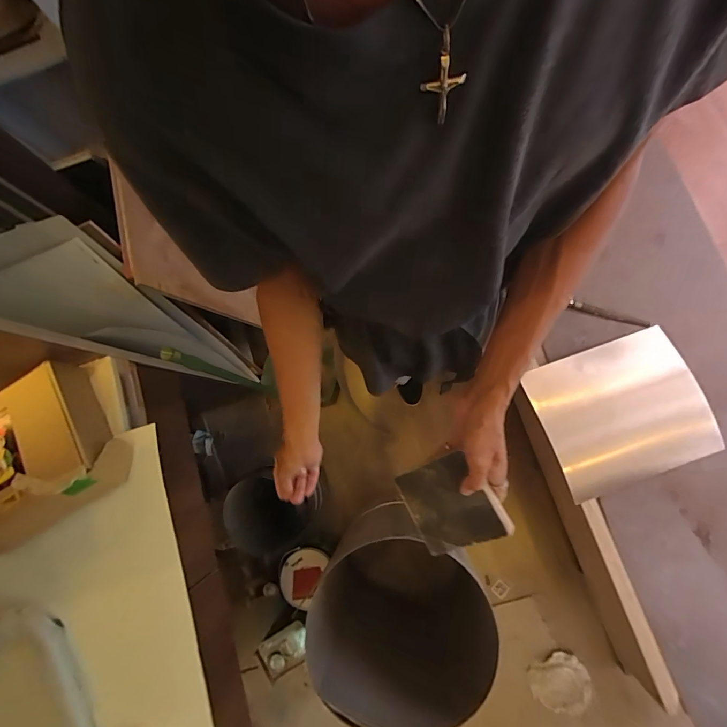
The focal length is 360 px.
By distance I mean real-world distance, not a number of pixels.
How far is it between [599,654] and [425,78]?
64.45 inches

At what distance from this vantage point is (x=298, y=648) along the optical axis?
1.033m

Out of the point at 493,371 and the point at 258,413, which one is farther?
the point at 258,413

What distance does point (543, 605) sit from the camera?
122.2 centimetres

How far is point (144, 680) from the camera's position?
59.2 centimetres

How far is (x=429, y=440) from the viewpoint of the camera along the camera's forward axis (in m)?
1.248

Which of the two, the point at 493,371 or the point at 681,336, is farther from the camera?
the point at 681,336

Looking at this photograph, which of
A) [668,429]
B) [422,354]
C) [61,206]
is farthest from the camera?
[668,429]

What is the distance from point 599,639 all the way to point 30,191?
6.415 feet

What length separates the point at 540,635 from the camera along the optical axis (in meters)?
1.205

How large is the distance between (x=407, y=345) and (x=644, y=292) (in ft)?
3.005

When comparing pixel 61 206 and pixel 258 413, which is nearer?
pixel 61 206

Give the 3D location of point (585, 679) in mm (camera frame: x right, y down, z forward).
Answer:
(706, 1006, 1171)

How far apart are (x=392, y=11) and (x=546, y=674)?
1.640m

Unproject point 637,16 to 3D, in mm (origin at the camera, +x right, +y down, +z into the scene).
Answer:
(123, -156, 167)

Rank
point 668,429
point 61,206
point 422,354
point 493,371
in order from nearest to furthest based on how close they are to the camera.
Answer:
point 493,371, point 422,354, point 61,206, point 668,429

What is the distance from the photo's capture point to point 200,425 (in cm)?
132.3

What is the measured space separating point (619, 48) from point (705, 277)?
1.197 m

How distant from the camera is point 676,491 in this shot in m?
0.933

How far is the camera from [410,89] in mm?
170

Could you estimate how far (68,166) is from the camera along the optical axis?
0.810 metres

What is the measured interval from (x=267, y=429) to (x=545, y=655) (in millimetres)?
1191

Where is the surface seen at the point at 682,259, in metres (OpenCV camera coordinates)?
(0.894, -0.290, 1.042)
